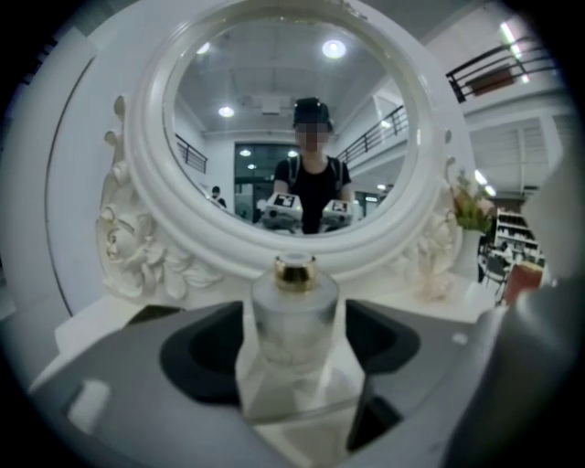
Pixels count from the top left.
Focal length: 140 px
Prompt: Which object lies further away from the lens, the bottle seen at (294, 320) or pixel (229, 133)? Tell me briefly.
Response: Pixel (229, 133).

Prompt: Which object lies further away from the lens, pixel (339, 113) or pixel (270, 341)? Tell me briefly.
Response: Pixel (339, 113).

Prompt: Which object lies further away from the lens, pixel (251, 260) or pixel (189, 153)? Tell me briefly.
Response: Pixel (189, 153).

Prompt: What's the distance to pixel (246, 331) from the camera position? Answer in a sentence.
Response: The camera is 13.1 cm from pixel (246, 331).

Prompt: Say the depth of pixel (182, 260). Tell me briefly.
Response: About 13.0 cm from the camera.

